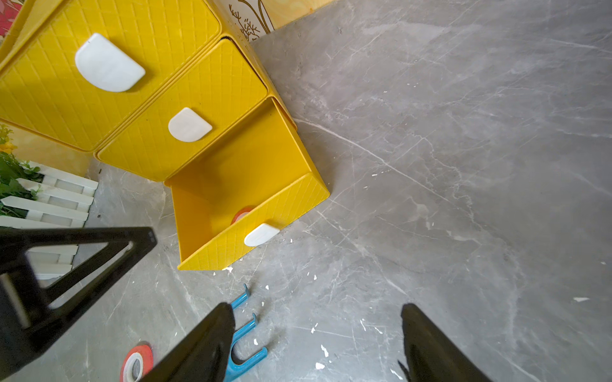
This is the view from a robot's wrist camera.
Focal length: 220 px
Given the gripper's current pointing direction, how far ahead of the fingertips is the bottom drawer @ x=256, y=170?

24.4 cm

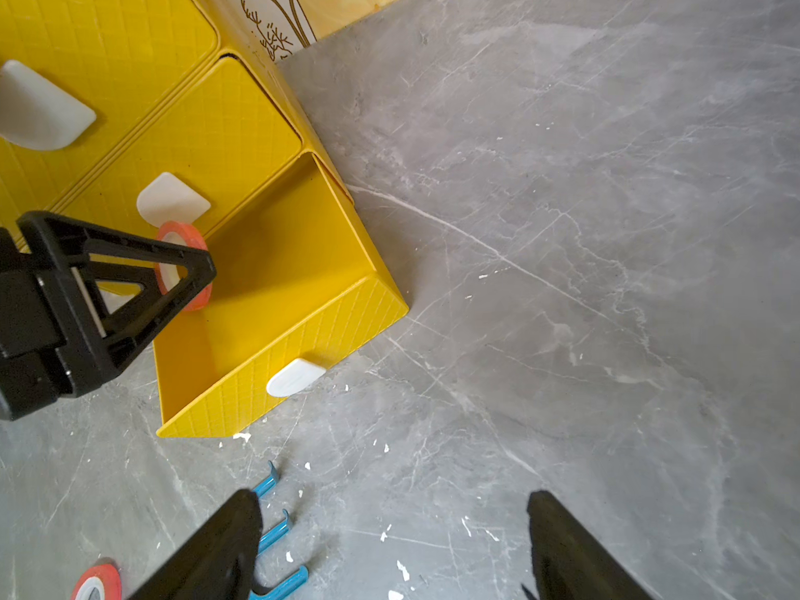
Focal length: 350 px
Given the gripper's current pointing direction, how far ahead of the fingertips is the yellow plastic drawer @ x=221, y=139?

18.5 cm

